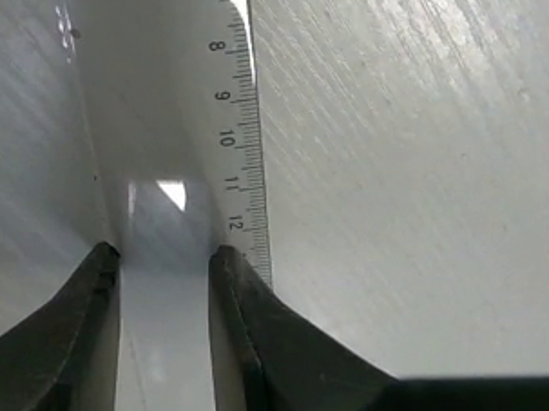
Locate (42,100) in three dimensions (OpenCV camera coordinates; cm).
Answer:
(-4.2, -1.9, 12.5)

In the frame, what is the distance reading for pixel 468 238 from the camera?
0.155 m

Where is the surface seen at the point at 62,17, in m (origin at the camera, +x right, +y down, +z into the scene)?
(-0.036, -0.032, 0.117)

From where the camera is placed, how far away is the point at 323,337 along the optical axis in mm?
98

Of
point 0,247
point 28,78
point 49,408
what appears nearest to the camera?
point 49,408

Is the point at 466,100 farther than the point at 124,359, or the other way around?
the point at 124,359

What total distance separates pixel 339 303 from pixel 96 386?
6.8cm

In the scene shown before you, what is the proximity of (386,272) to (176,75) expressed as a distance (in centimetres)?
6.4

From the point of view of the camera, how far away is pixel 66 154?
0.133 meters

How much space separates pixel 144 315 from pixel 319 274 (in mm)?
40

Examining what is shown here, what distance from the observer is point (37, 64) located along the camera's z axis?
4.77 inches

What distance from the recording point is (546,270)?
163mm

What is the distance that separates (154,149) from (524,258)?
3.24 inches

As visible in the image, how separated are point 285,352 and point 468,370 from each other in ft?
0.329

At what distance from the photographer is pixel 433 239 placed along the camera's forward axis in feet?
0.507

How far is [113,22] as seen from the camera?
11.9 cm

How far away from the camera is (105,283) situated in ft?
0.404

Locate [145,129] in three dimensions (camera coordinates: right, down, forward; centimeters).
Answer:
(-2.4, -1.4, 13.2)

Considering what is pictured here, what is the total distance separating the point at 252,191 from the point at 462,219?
44 millimetres

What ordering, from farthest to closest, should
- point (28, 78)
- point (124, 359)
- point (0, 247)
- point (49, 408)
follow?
point (124, 359), point (0, 247), point (28, 78), point (49, 408)

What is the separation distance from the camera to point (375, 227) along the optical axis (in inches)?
5.94

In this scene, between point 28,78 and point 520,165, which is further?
point 520,165

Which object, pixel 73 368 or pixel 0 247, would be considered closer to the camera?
pixel 73 368
